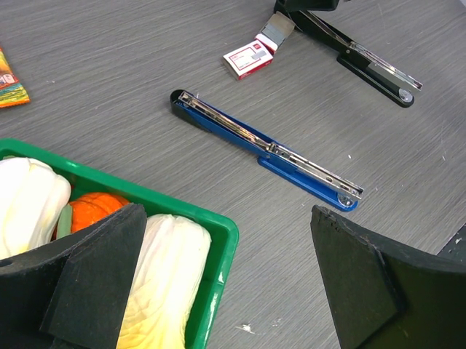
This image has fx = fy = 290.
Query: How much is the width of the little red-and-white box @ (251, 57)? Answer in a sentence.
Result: A gripper closing on the little red-and-white box @ (251, 57) needs an opening of about 4.1 centimetres.
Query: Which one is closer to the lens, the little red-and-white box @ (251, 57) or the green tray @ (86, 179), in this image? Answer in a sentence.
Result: Weighing the little red-and-white box @ (251, 57) against the green tray @ (86, 179) for camera distance, the nearer is the green tray.
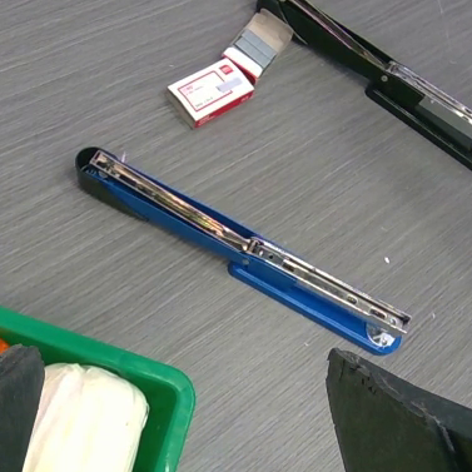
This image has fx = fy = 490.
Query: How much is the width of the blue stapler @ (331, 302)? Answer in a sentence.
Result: A gripper closing on the blue stapler @ (331, 302) needs an opening of about 3.3 centimetres.
